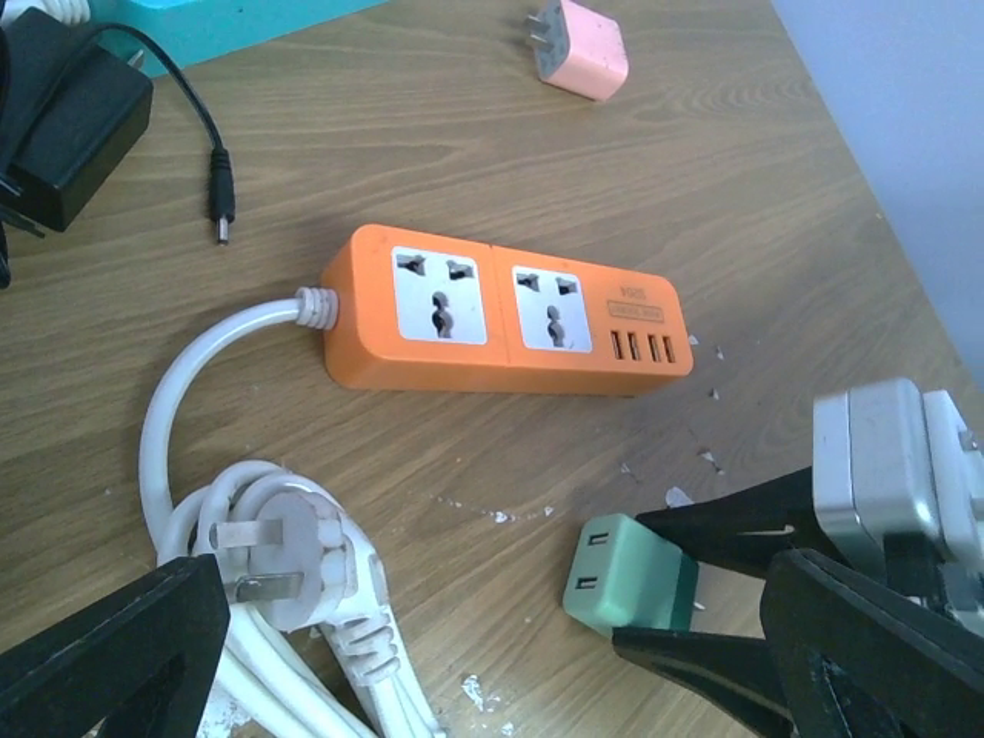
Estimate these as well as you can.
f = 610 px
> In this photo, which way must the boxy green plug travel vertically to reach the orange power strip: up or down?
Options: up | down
up
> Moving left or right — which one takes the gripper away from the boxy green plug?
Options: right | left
left
